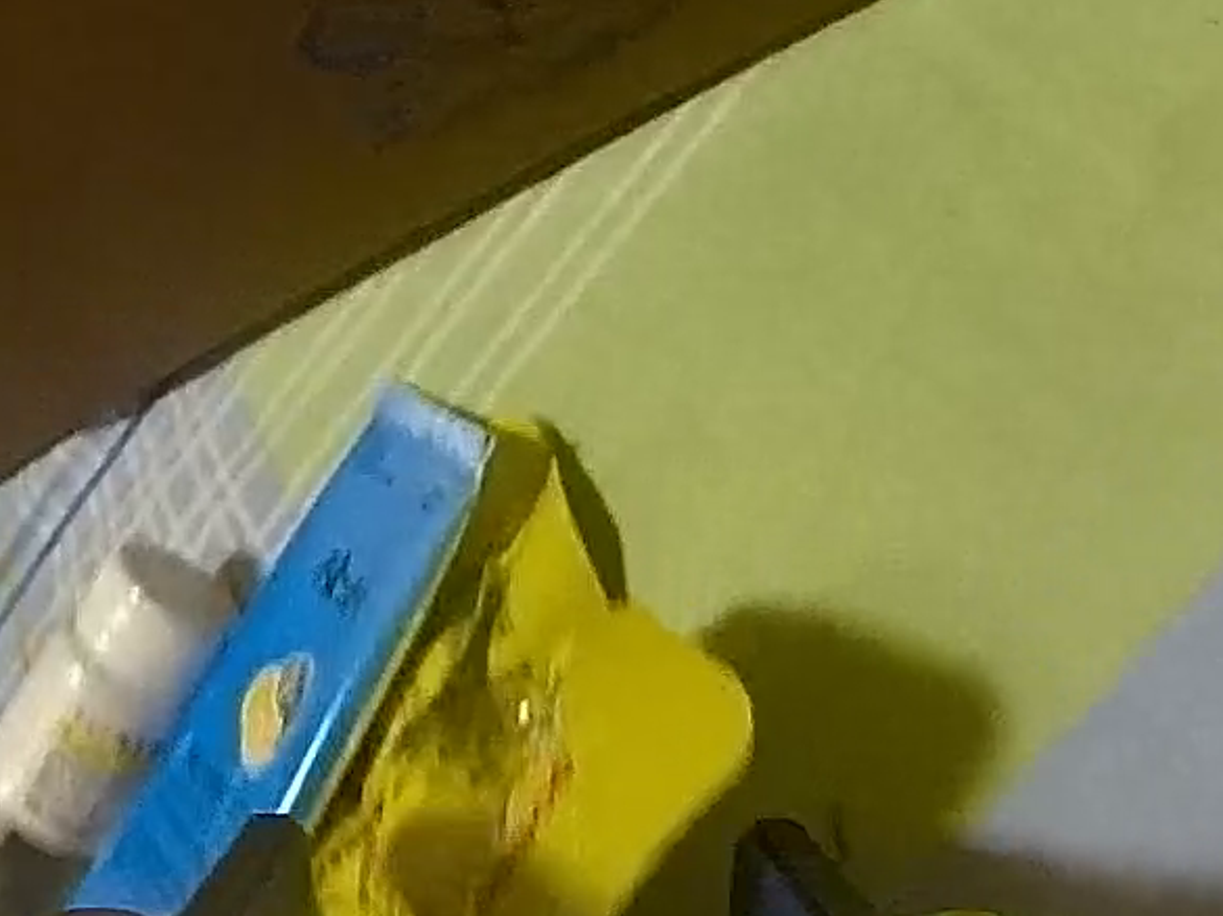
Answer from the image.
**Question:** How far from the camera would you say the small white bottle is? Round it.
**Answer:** 24 centimeters

